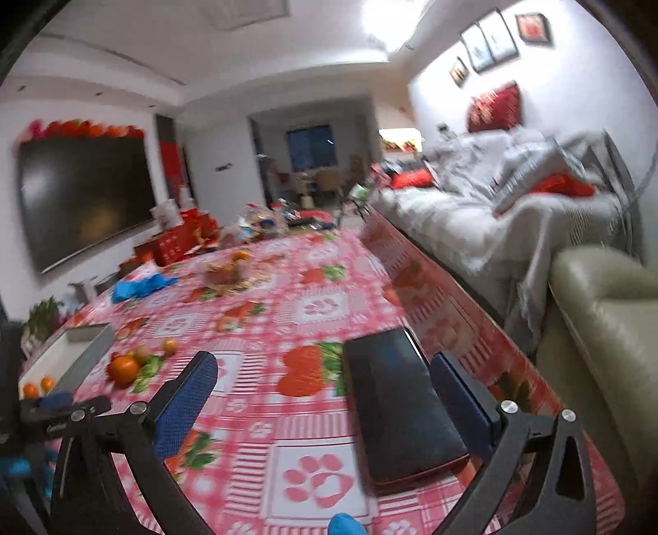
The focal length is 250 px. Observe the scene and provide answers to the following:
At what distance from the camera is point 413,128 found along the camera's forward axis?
153.50 inches

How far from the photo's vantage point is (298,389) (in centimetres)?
22.1

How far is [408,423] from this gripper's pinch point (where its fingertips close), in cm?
9.3

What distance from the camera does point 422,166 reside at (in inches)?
98.36

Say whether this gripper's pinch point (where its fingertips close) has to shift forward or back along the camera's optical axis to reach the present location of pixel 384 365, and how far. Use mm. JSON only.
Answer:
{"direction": "forward", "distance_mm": 85}

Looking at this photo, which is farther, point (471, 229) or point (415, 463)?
point (471, 229)

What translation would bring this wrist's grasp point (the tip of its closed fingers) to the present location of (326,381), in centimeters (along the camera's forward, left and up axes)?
(9.6, -0.3, -5.8)

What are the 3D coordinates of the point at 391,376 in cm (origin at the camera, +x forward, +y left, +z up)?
(20.0, -5.9, -8.1)

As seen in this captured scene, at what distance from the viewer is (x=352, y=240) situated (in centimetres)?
63.0

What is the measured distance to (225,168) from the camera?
169.06 inches

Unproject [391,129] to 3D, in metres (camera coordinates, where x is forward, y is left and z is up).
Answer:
(3.970, -1.283, 2.814)

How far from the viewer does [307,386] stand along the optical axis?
22.4 centimetres

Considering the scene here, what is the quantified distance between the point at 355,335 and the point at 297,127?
215.33 inches

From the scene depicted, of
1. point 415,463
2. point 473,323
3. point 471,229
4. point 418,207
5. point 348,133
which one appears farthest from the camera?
point 348,133

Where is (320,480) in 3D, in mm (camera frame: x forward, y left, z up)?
(134, 1, -136)

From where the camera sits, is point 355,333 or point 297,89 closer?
point 355,333

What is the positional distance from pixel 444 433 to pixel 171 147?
428.7 cm

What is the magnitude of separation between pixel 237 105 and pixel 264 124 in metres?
0.89

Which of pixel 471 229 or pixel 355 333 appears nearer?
pixel 355 333

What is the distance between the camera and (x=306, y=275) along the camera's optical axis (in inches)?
18.73

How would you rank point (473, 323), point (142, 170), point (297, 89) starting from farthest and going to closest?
1. point (297, 89)
2. point (142, 170)
3. point (473, 323)

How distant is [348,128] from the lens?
460.5 centimetres

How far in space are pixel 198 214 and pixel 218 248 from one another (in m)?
2.04

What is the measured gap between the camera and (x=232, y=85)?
2.74m

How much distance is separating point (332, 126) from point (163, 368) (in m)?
5.49

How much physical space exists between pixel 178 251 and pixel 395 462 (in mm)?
2581

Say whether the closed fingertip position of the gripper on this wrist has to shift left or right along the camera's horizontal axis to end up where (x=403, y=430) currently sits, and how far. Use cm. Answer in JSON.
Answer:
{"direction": "right", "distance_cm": 5.6}
